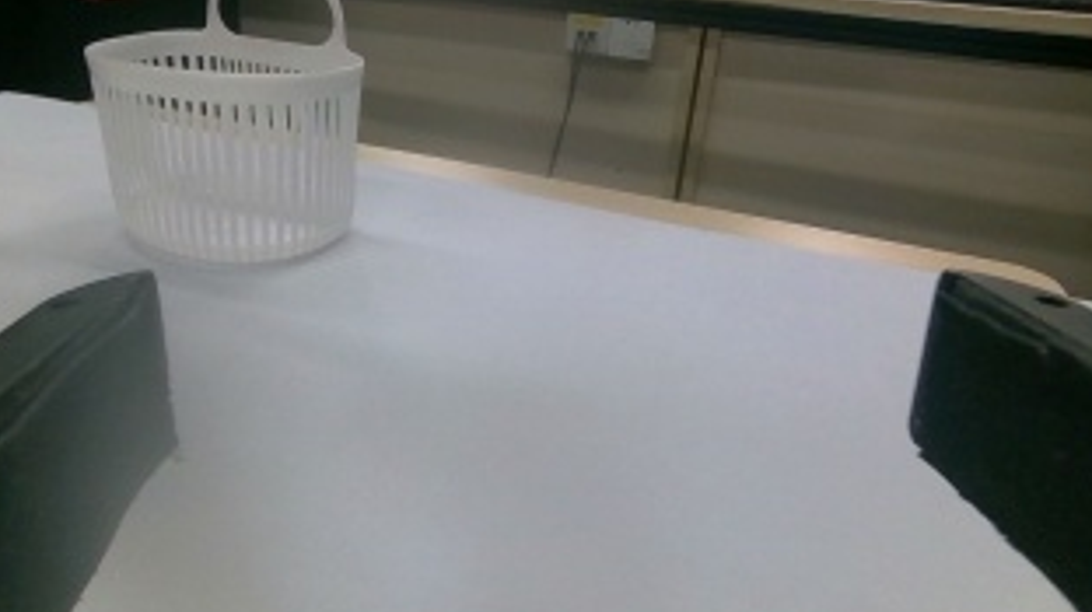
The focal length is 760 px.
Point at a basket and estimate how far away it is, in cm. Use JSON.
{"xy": [229, 110], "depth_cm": 33.2}
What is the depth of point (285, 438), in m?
0.252
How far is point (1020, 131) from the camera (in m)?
1.311
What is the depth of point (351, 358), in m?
0.299
